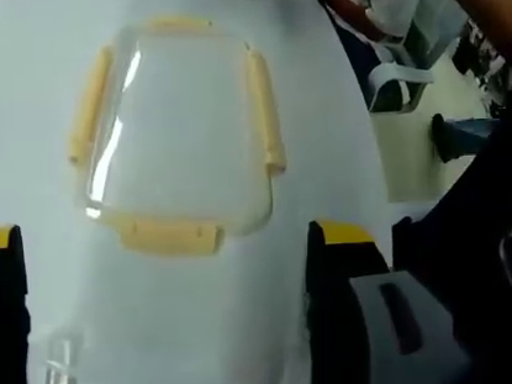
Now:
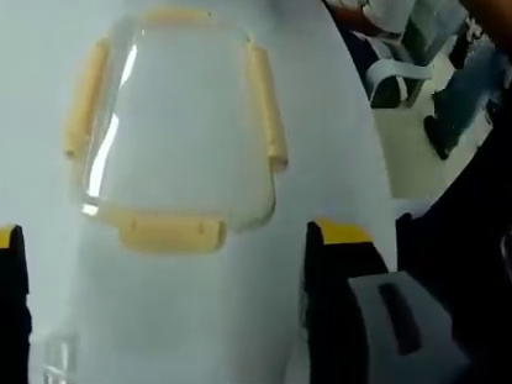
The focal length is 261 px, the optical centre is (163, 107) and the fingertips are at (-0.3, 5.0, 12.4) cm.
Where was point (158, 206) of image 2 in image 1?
[159, 211]
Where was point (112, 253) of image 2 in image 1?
[115, 255]
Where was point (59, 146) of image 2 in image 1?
[64, 152]
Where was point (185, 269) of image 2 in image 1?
[184, 271]
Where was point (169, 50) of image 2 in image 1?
[172, 57]
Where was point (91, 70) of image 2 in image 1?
[95, 79]
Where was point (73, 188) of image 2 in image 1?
[77, 192]
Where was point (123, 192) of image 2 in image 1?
[126, 196]
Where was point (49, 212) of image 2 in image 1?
[54, 216]
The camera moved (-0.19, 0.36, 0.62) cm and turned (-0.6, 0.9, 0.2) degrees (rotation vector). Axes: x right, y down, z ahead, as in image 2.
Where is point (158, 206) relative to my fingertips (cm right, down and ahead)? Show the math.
In image 1: (159, 211)
Lens distortion: small
Without the rotation = (159, 211) rotated by (0.6, -0.9, -0.2) degrees = (155, 208)
Disparity in x = 155 - 158 = -3 px, too small to triangulate
Depth by eye ≈ 16.4 cm
Right of the camera ≈ -0.3 cm
Down from the camera ≈ 6.6 cm
Offset = (right, down, depth) - fingertips = (-0.3, 6.6, 16.4) - (-0.3, 5.0, 12.4) = (0.0, 1.6, 4.0) cm
Between the fingers? no
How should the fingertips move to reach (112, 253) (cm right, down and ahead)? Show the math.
In image 1: (115, 255)
Lens distortion: too large to triangulate
Depth by eye ≈ 14.7 cm
Right of the camera ≈ -3.3 cm
Down from the camera ≈ 9.4 cm
Offset = (right, down, depth) - fingertips = (-3.3, 9.4, 14.7) - (-0.3, 5.0, 12.4) = (-3.0, 4.4, 2.3) cm
Between the fingers? no
